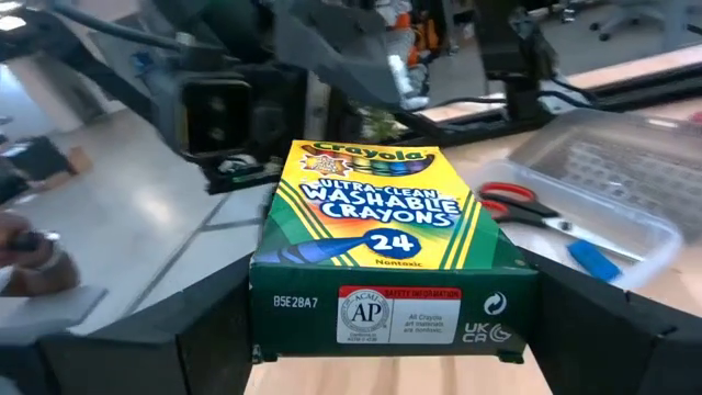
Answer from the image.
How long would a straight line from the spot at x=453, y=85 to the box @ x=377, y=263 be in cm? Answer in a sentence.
The distance of the spot at x=453, y=85 from the box @ x=377, y=263 is about 321.5 cm.
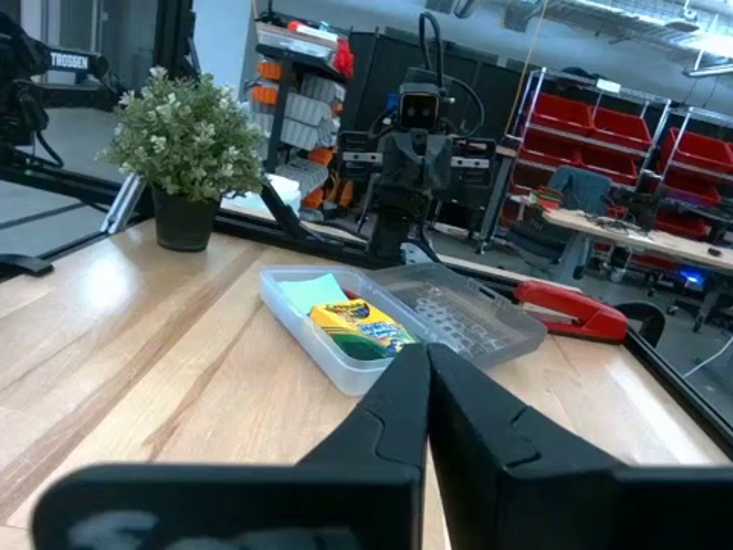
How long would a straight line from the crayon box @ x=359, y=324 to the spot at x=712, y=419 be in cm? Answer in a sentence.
The distance of the crayon box @ x=359, y=324 from the spot at x=712, y=419 is about 38.5 cm.
